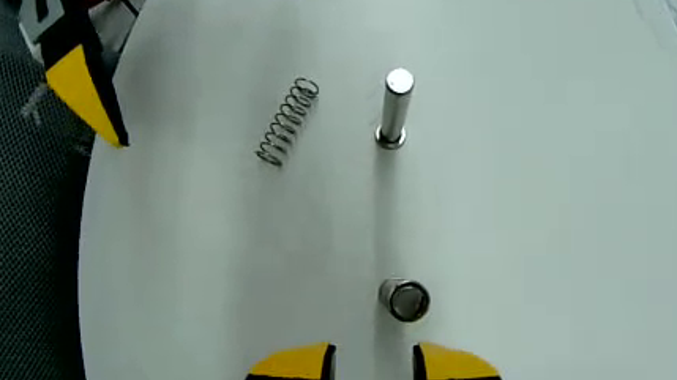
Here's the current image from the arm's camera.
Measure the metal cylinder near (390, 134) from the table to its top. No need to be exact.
2 inches
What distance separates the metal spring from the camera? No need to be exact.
7 inches
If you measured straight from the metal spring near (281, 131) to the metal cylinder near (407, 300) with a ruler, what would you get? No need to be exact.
5 inches
